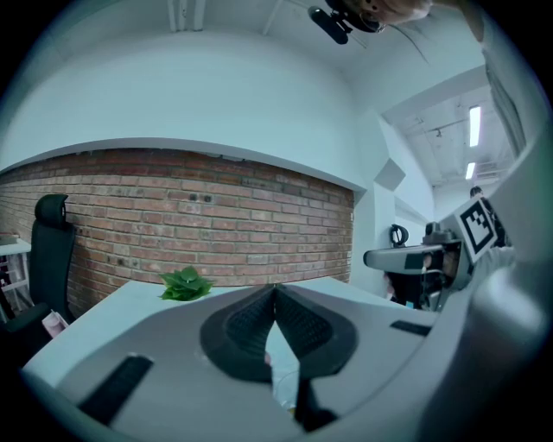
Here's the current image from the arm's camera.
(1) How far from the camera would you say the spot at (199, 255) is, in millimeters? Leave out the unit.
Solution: 560
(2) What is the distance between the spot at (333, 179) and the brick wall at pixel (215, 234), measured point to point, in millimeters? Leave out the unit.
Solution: 765
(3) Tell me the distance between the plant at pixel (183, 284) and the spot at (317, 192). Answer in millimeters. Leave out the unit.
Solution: 853
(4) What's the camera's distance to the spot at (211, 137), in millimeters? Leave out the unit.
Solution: 475
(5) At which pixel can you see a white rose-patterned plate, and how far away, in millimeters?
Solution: Can't see any white rose-patterned plate.
